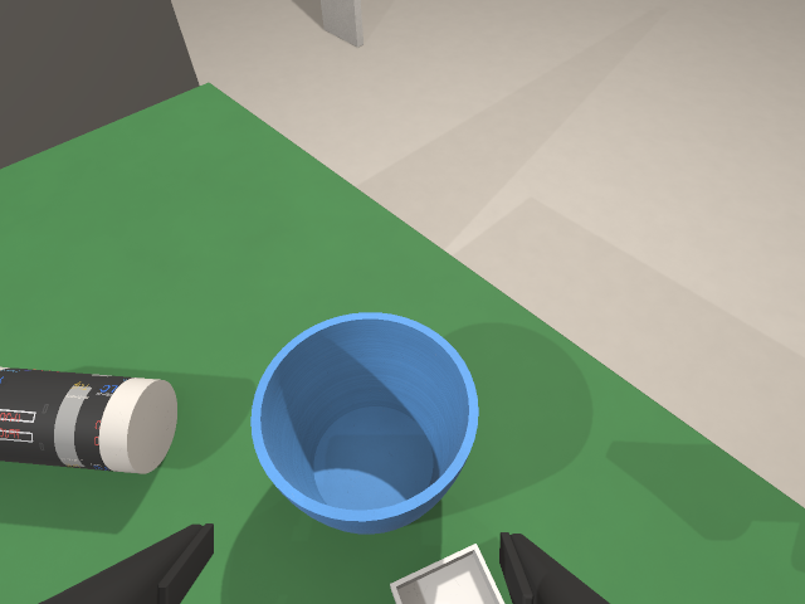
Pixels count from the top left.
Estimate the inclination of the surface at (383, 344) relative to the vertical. about 7°
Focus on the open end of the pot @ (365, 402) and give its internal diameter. about 9.7 centimeters
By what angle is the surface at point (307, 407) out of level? about 77°
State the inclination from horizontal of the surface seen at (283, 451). about 80°
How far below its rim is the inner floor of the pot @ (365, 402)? about 7.4 centimeters
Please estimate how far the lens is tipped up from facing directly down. about 38°
